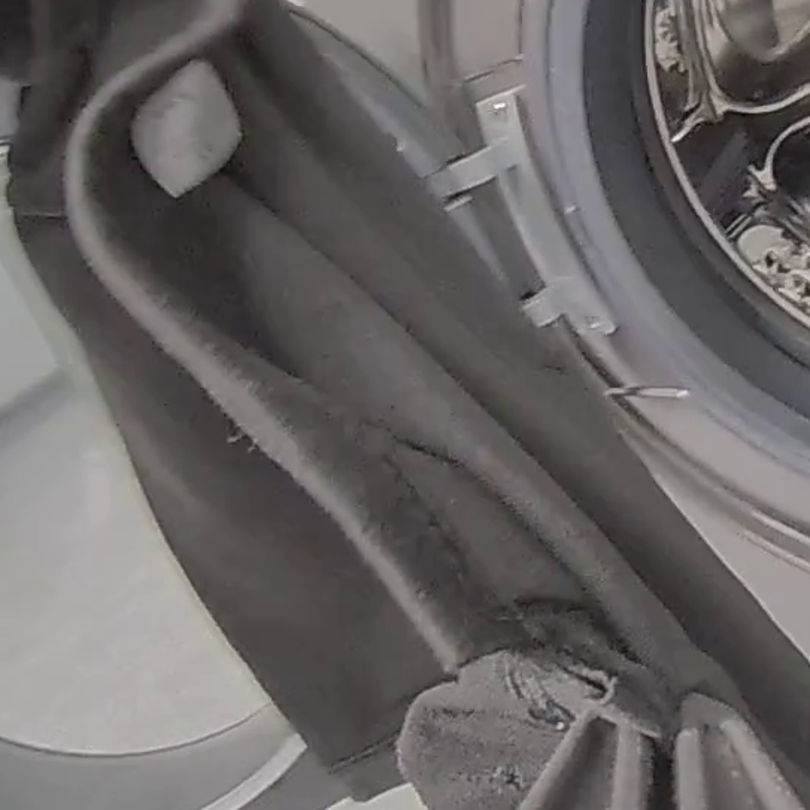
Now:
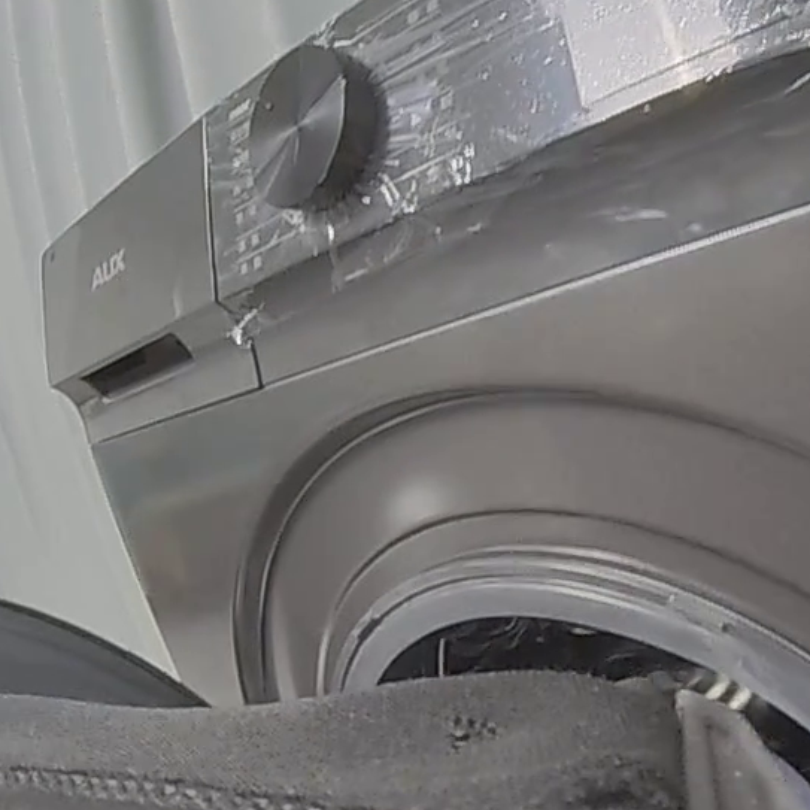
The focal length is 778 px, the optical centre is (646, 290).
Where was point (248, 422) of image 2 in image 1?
out of view
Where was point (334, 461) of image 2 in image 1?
out of view
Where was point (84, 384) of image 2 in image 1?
out of view
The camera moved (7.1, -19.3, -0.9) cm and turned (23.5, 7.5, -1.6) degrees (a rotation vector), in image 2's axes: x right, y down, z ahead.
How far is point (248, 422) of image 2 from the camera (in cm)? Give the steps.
Match in image 1: out of view, so can't triangulate
Depth ~ 32.3 cm
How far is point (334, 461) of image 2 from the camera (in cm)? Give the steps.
Match in image 1: out of view, so can't triangulate
Depth ~ 31.5 cm
